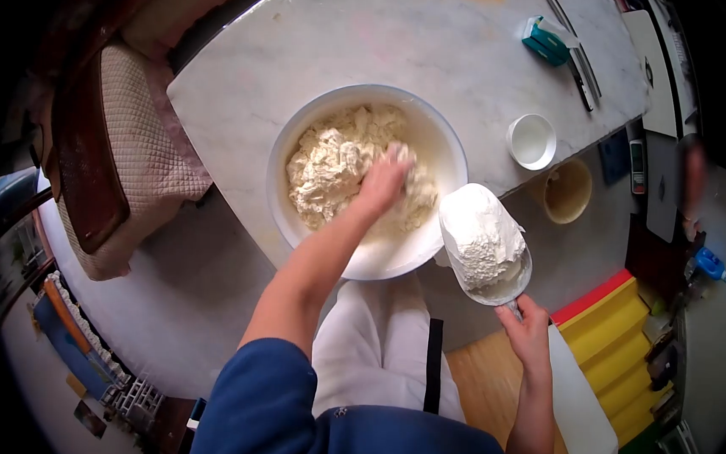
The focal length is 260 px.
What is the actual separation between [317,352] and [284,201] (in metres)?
0.321

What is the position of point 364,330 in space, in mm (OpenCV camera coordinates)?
(-1, 238, 569)

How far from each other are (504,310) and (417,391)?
244 mm

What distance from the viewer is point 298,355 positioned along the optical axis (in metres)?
0.224

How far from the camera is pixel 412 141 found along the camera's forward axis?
0.509 metres

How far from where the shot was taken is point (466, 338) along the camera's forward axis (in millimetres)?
1332

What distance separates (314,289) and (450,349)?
58.68 inches

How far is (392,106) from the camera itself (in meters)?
0.455

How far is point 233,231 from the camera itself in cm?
102.1

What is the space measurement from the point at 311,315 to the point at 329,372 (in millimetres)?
241

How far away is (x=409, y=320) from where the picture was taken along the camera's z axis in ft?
2.226

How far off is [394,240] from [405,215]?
60 mm

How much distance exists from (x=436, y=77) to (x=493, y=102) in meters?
0.146

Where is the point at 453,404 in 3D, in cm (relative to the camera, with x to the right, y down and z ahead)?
(18.1, 37.6, 43.2)

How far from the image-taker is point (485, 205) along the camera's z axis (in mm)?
303

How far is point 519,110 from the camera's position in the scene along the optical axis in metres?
0.497

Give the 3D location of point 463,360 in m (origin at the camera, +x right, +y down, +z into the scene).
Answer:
(0.581, 0.796, 1.322)

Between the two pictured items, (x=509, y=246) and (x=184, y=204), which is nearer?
(x=509, y=246)

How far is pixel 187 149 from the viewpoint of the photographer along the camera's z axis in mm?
835
